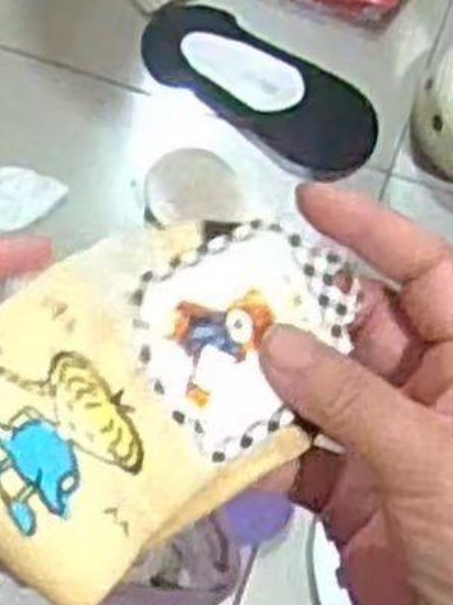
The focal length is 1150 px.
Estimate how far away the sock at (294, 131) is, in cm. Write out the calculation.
Edges: (146, 23), (371, 155)
Real size ~ 22.2 cm
Apparent size = sqrt((371 - 146)**2 + (155 - 23)**2) = 261 px
Depth = focal length * real size / apparent size = 1150 * 22.2 / 261 = 97.8 cm
